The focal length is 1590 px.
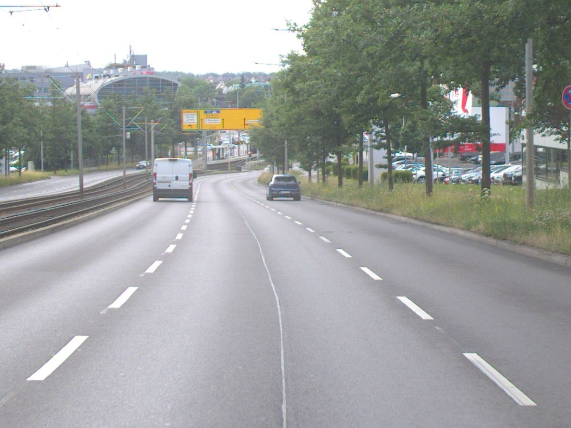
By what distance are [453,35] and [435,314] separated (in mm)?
14829

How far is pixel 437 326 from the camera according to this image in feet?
51.1

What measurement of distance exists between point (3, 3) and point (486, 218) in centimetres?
1427

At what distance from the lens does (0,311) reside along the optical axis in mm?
16574

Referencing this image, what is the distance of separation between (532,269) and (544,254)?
3878 millimetres

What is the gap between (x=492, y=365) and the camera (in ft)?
41.0

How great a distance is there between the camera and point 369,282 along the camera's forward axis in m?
21.7

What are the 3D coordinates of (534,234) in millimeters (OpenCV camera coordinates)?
(4873, 395, 31204)

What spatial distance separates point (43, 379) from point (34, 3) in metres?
32.0

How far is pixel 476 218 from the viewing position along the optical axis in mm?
40223

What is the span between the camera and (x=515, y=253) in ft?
94.6

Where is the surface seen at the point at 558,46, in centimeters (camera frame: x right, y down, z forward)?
(578, -352, 3366)

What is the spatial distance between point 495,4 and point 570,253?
788 cm

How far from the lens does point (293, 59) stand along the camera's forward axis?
260ft

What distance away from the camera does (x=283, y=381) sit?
1136cm

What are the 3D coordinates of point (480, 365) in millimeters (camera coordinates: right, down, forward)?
(1518, 1174, 12442)

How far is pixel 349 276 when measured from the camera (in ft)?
73.8
